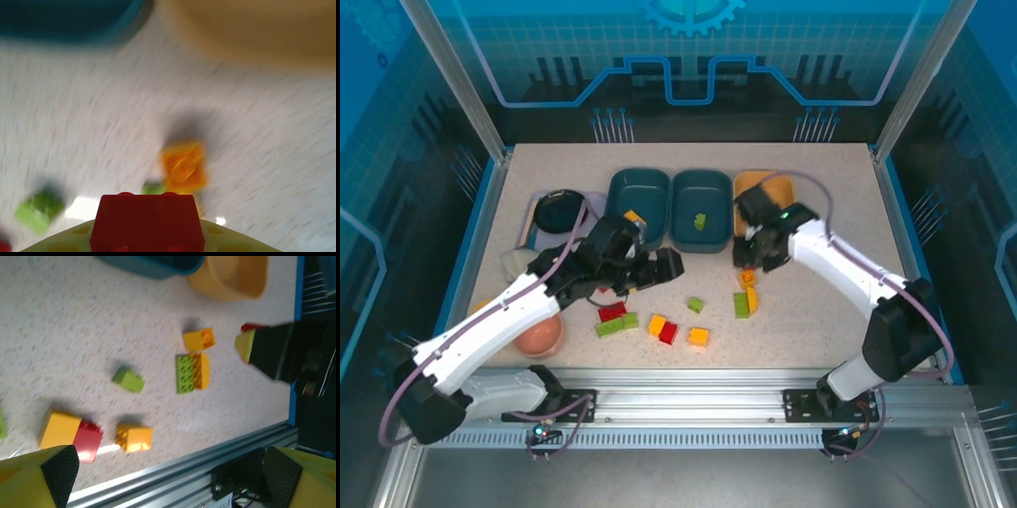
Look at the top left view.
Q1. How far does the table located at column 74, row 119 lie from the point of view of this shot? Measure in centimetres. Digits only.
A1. 21.9

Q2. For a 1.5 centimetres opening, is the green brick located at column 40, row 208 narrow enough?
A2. no

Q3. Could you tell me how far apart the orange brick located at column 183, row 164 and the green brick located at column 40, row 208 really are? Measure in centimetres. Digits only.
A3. 13.5

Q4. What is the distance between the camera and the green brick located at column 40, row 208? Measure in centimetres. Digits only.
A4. 20.9

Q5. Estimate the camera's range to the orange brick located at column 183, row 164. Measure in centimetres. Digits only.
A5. 17.0

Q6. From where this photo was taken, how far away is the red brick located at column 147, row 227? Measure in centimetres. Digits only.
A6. 6.8

